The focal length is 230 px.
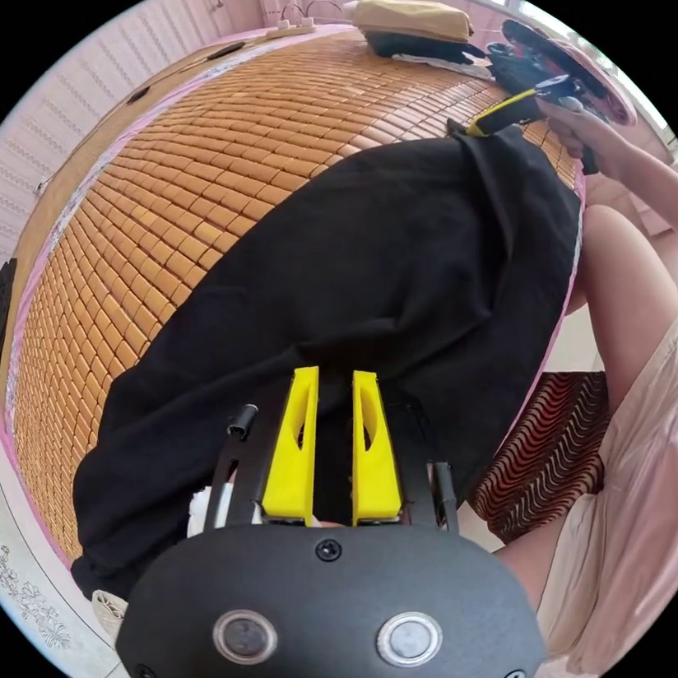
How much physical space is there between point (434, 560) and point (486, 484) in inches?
19.75

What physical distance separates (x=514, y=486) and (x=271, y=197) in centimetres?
60.1

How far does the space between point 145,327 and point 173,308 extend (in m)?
0.050

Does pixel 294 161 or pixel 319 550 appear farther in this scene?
pixel 294 161

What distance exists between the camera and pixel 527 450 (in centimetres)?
32.5

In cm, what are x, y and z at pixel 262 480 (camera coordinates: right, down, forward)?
(-2.4, 4.4, 6.1)

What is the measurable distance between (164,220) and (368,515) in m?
0.389

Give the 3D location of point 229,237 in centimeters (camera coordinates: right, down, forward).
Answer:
(-12.3, -11.8, 23.4)

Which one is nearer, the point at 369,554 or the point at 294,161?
the point at 369,554

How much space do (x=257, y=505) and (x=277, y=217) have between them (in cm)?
24.9

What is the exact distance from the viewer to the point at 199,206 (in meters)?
0.247

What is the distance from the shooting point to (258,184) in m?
0.245

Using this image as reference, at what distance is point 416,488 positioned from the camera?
0.060 m

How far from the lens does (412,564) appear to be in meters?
0.035

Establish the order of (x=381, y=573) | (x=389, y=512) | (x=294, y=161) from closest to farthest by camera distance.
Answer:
(x=381, y=573) → (x=389, y=512) → (x=294, y=161)

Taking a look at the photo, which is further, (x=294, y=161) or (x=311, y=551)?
(x=294, y=161)

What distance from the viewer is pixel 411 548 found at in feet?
0.128

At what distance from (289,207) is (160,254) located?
0.178 metres

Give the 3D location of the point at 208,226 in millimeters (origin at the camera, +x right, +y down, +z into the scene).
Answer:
(-156, -140, 239)

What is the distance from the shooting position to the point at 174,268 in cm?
23.2

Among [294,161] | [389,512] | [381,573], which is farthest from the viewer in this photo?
[294,161]

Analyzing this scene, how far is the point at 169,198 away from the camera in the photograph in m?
0.256

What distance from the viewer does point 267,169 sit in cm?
24.9
